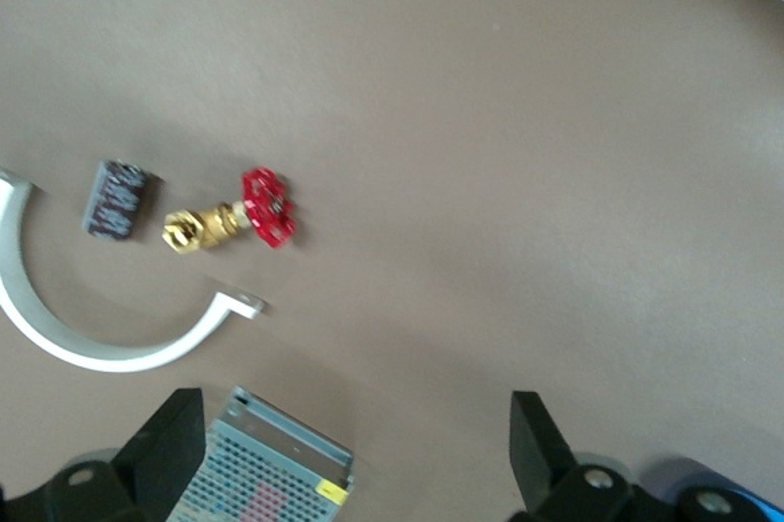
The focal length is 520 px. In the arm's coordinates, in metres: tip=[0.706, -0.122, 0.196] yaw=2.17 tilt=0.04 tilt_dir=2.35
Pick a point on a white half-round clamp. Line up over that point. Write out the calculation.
White half-round clamp: pixel (14, 290)
Going straight down, the gripper lands at: (363, 288)
Offset right in the picture ≈ -0.232 m
Offset up in the picture ≈ 0.008 m
Picture right, in the arm's axes = (cos(yaw), sin(yaw)) = (cos(2.17), sin(2.17)) = (-0.564, 0.826)
Picture up, in the arm's axes = (-sin(yaw), cos(yaw)) = (-0.826, -0.564)
Move = offset right · picture right + offset up · picture up = -0.232 · (-0.564, 0.826) + 0.008 · (-0.826, -0.564) = (0.124, -0.196) m
New position = tip + move = (0.706, -0.122) + (0.124, -0.196) = (0.830, -0.318) m
Distance to move = √(0.124² + (-0.196)²) = 0.232 m
Lined up already (within 0.02 m)? 0.232 ≥ 0.02, so no
